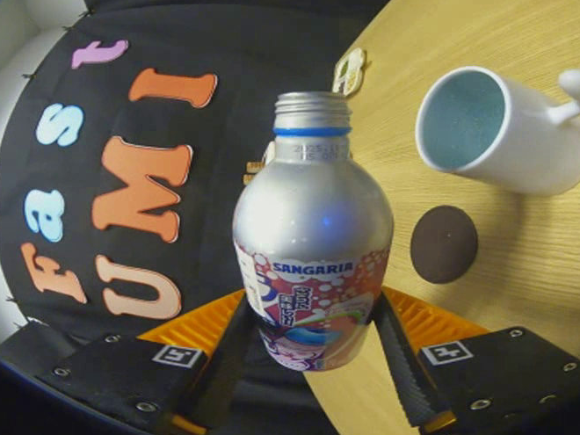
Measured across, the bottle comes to 57mm.
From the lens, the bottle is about 90mm away.
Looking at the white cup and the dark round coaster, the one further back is the dark round coaster.
